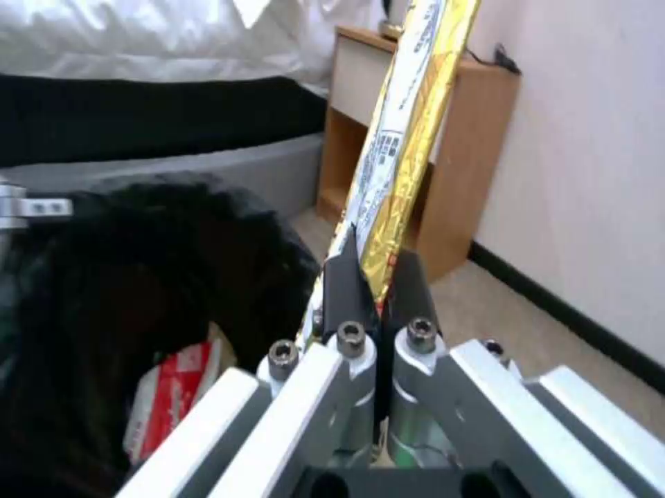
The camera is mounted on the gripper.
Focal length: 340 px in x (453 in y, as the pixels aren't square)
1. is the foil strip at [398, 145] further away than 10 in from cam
no
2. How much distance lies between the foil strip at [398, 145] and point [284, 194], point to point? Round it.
37 in
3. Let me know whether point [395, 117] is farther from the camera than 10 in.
no
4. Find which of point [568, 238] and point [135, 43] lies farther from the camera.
point [568, 238]
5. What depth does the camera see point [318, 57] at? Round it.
38 in
